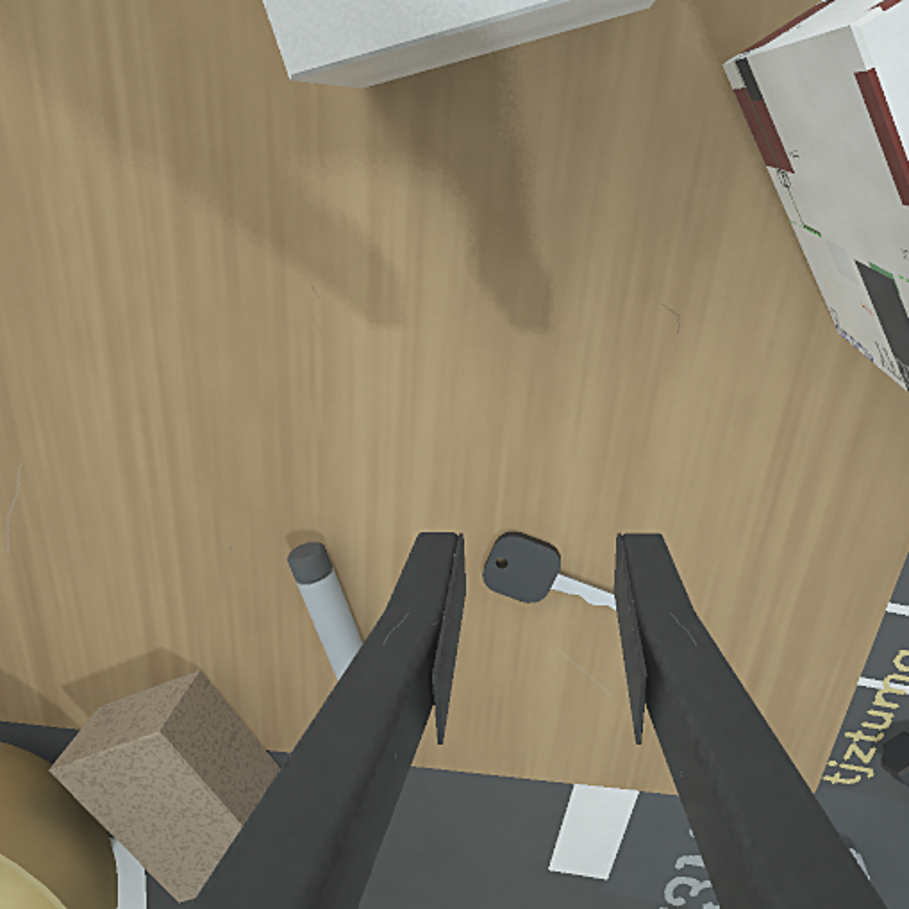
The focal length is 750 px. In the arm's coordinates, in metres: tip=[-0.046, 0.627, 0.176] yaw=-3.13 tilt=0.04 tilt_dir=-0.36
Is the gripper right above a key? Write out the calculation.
Key: at (534, 572)
Where the gripper would land: (551, 412)
Offset right in the image ≈ -0.005 m
Offset up in the image ≈ -0.054 m
Image right, in the arm's axes = (cos(yaw), sin(yaw)) = (cos(-3.13), sin(-3.13)) = (-1.000, -0.012)
Image up, in the arm's axes = (-sin(yaw), cos(yaw)) = (0.012, -1.000)
Move = offset right × image right + offset up × image up = -0.005 × (-1.000, -0.012) + (-0.054) × (0.012, -1.000) = (0.004, 0.054) m
New position = tip + move = (-0.046, 0.627) + (0.004, 0.054) = (-0.042, 0.681) m
Length of the move = √(0.004² + 0.054²) = 0.054 m
Lined up (within 0.02 m)? 0.054 ≥ 0.02, so no
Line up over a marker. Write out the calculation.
Marker: at (325, 604)
Where the gripper would land: (551, 412)
Offset right in the image ≈ -0.072 m
Offset up in the image ≈ -0.063 m
Image right, in the arm's axes = (cos(yaw), sin(yaw)) = (cos(-3.13), sin(-3.13)) = (-1.000, -0.012)
Image up, in the arm's axes = (-sin(yaw), cos(yaw)) = (0.012, -1.000)
Move = offset right × image right + offset up × image up = -0.072 × (-1.000, -0.012) + (-0.063) × (0.012, -1.000) = (0.071, 0.064) m
New position = tip + move = (-0.046, 0.627) + (0.071, 0.064) = (0.025, 0.691) m
Length of the move = √(0.071² + 0.064²) = 0.096 m
Already lined up (within 0.02 m)? 0.096 ≥ 0.02, so no
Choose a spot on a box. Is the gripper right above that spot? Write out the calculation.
Box: at (168, 777)
Where the gripper would land: (551, 412)
Offset right in the image ≈ -0.126 m
Offset up in the image ≈ -0.122 m
Image right, in the arm's axes = (cos(yaw), sin(yaw)) = (cos(-3.13), sin(-3.13)) = (-1.000, -0.012)
Image up, in the arm's axes = (-sin(yaw), cos(yaw)) = (0.012, -1.000)
Move = offset right × image right + offset up × image up = -0.126 × (-1.000, -0.012) + (-0.122) × (0.012, -1.000) = (0.125, 0.124) m
New position = tip + move = (-0.046, 0.627) + (0.125, 0.124) = (0.079, 0.751) m
Length of the move = √(0.125² + 0.124²) = 0.176 m
Lined up (within 0.02 m)? 0.176 ≥ 0.02, so no
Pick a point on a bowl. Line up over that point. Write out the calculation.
Bowl: at (18, 831)
Where the gripper would land: (551, 412)
Offset right in the image ≈ -0.169 m
Offset up in the image ≈ -0.129 m
Image right, in the arm's axes = (cos(yaw), sin(yaw)) = (cos(-3.13), sin(-3.13)) = (-1.000, -0.012)
Image up, in the arm's axes = (-sin(yaw), cos(yaw)) = (0.012, -1.000)
Move = offset right × image right + offset up × image up = -0.169 × (-1.000, -0.012) + (-0.129) × (0.012, -1.000) = (0.167, 0.131) m
New position = tip + move = (-0.046, 0.627) + (0.167, 0.131) = (0.121, 0.758) m
Length of the move = √(0.167² + 0.131²) = 0.212 m
Already lined up (within 0.02 m)? 0.212 ≥ 0.02, so no
